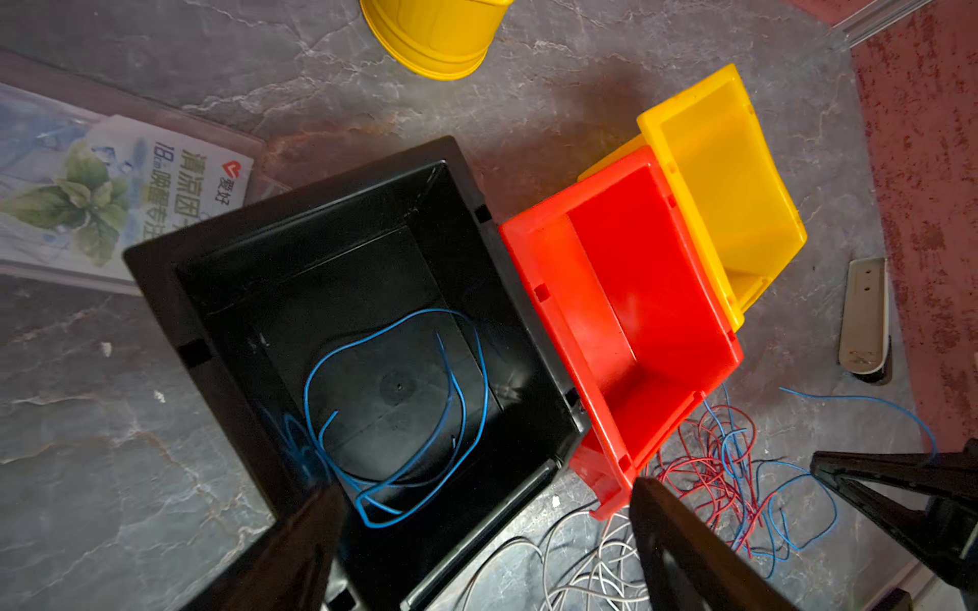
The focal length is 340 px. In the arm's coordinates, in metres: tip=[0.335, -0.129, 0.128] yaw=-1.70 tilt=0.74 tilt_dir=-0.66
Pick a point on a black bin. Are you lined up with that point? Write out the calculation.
Black bin: pixel (285, 201)
Where the gripper would land if lowered vertically: (402, 426)
Offset right in the picture ≈ -0.058 m
Offset up in the picture ≈ 0.087 m
Picture right, in the arm's axes = (cos(yaw), sin(yaw)) = (cos(-1.70), sin(-1.70)) = (-0.129, -0.992)
Picture up, in the arm's axes = (-sin(yaw), cos(yaw)) = (0.992, -0.129)
Move = offset right × picture right + offset up × picture up = -0.058 × (-0.129, -0.992) + 0.087 × (0.992, -0.129) = (0.094, 0.046) m
New position = tip + move = (0.335, -0.129) + (0.094, 0.046) = (0.429, -0.083) m
Length of the move = √(0.094² + 0.046²) = 0.105 m
Lined up (within 0.02 m)? 0.105 ≥ 0.02, so no
